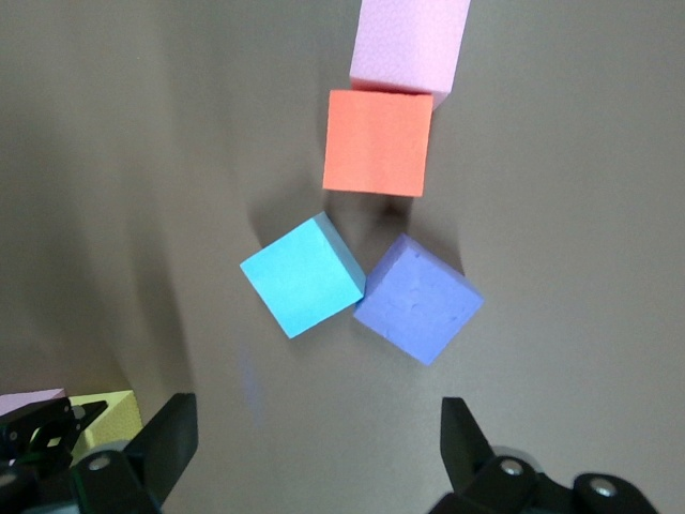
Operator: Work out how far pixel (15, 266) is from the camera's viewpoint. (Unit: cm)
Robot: 35.0 centimetres
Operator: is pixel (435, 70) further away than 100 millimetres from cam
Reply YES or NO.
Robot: YES
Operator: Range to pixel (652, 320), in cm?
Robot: 31.7 centimetres
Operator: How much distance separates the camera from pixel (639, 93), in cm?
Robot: 28.8 centimetres
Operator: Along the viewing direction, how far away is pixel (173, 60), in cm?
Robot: 30.7 centimetres
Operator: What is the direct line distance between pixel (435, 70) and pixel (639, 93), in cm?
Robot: 16.3 centimetres
